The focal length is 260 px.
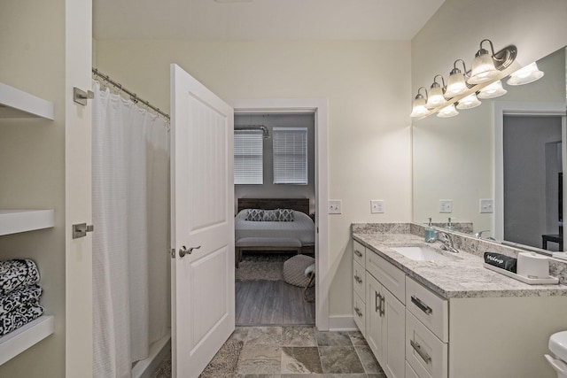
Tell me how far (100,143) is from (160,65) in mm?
1310

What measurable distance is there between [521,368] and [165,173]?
229 cm

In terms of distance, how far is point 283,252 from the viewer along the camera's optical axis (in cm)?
464

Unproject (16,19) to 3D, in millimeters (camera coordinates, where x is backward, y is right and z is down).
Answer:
(-848, -881, -558)

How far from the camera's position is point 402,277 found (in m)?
1.38

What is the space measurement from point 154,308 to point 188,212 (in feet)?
2.84

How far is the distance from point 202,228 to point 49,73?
117cm

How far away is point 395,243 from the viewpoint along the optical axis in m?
1.89

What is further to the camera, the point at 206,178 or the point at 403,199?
the point at 403,199

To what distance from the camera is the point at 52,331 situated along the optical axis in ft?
2.74

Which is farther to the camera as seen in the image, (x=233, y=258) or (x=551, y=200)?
(x=233, y=258)

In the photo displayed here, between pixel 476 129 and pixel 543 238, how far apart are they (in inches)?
30.3

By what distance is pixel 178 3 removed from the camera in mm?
1871

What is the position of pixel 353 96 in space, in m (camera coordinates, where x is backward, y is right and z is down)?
(-2.31, 0.63, -0.83)

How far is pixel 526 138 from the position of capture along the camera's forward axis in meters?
1.32

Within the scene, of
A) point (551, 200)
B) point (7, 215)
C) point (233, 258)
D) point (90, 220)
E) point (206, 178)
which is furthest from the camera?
point (233, 258)

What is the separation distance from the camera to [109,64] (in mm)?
2303

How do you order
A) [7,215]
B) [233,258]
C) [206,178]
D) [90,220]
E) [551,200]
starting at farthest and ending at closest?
[233,258] → [206,178] → [551,200] → [90,220] → [7,215]

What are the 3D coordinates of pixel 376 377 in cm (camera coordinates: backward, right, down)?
(-173, 63, 127)

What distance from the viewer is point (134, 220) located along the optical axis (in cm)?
165

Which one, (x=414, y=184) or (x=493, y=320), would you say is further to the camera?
(x=414, y=184)

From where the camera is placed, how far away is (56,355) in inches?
33.2

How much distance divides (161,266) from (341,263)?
1.50m
